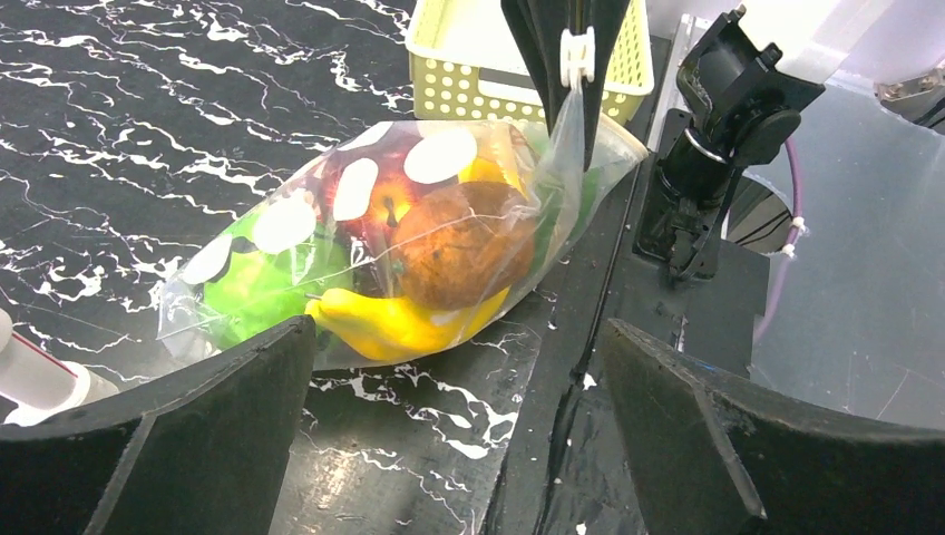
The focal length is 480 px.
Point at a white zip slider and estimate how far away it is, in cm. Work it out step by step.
Position in the image: (578, 50)
Edges: (577, 36), (577, 85)
Size in pixels = 85 - 36 = 49 px
Real size ≈ 1.5 cm
Distance = focal length × real size / size in pixels = 480 × 1.5 / 49 = 14.7 cm
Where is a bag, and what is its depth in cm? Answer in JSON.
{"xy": [411, 233], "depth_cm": 18.5}
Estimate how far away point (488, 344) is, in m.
0.35
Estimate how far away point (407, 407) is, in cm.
32.1
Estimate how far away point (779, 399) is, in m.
0.08
